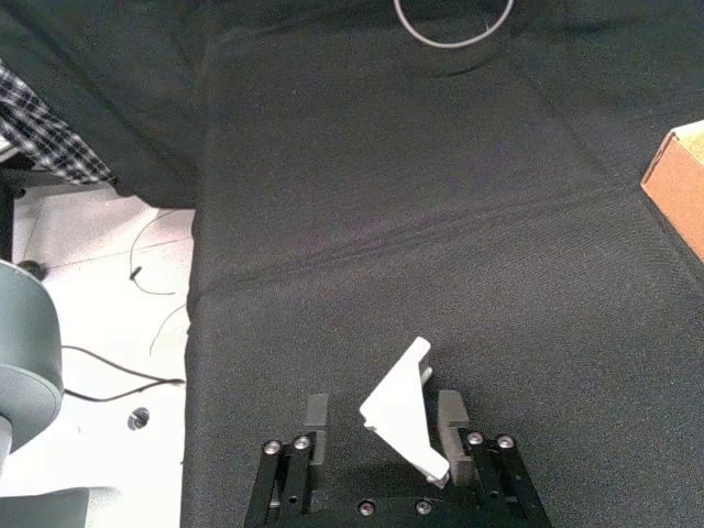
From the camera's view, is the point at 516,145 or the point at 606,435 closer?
the point at 606,435

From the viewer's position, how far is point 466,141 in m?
0.287

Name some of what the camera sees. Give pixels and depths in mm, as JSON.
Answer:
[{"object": "angle iron", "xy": [403, 421], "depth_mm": 165}]

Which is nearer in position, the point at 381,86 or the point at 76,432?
the point at 381,86

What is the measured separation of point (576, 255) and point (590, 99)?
5.06 inches

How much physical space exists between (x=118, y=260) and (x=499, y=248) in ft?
4.224

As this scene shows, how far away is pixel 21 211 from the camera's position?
146.1 cm

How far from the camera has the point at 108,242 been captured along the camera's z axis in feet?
4.316

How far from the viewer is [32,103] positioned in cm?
94.6

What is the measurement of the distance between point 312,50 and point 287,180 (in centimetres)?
14.8

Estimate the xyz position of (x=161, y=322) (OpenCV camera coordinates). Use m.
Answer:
(-0.497, 0.152, 1.130)

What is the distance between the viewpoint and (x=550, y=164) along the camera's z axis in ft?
0.873

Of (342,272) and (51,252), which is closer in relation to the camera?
(342,272)

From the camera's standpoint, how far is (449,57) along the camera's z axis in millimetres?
335

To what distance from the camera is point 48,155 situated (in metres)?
1.066

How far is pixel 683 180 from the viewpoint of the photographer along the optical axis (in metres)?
0.214

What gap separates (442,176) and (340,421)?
0.160 meters

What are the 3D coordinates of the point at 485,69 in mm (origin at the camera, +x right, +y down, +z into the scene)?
(100, -146, 321)
